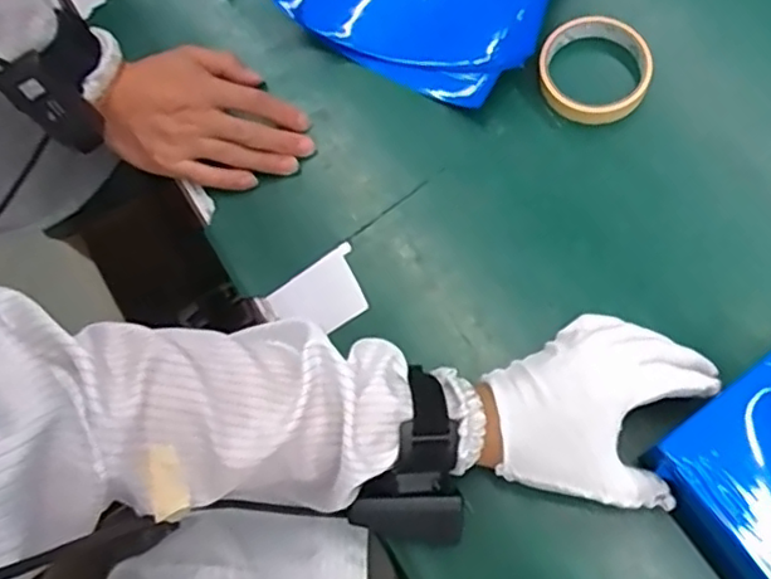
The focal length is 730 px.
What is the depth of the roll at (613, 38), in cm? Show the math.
Endpoints: (537, 70), (653, 70)
Real size: about 9.3 cm
Size in the image = 653 - 537 = 116 px
Depth = focal length * real size / size in the image = 730 * 9.3 / 116 = 58.5 cm
